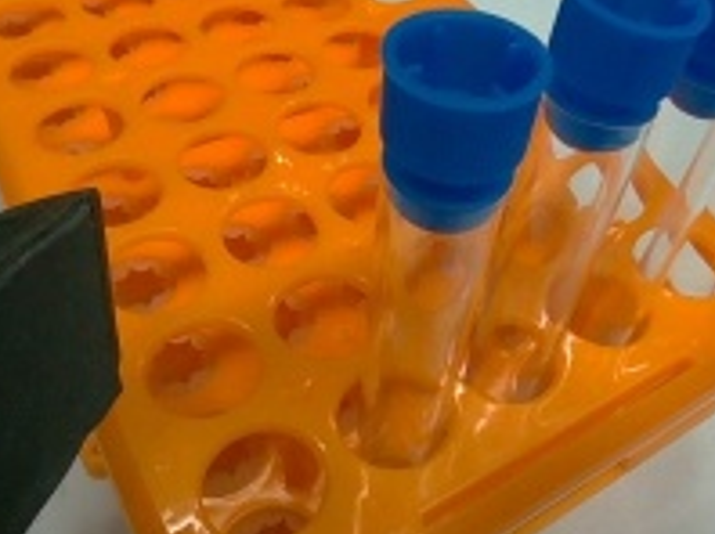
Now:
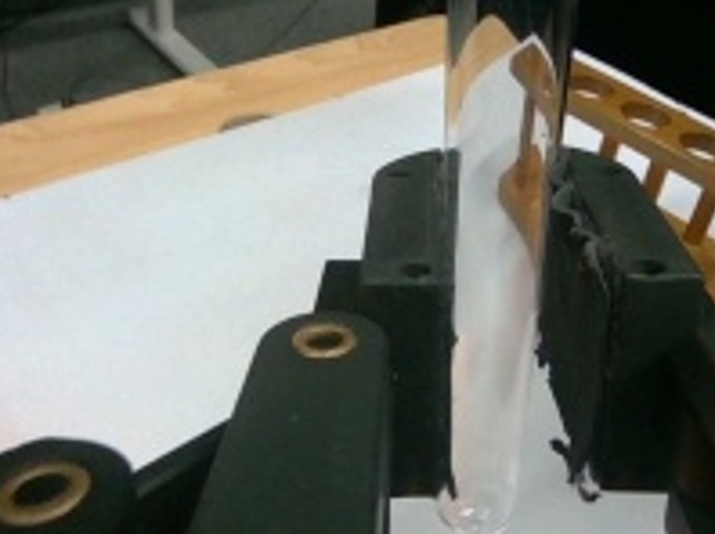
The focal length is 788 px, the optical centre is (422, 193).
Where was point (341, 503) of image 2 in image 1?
on the gripper
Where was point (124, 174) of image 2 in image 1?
out of view
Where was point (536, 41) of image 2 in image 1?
moved
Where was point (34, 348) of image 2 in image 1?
out of view
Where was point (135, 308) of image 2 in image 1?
out of view
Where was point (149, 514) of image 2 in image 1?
on the gripper
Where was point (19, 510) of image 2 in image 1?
on the gripper
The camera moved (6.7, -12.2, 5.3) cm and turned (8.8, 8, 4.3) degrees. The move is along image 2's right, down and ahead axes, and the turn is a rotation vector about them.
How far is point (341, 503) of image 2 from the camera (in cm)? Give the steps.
Match in image 1: it moves with the camera, so can't triangulate
Estimated depth ≈ 5.3 cm
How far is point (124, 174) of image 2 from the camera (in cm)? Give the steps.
Match in image 1: out of view, so can't triangulate
Estimated depth ≈ 39.7 cm
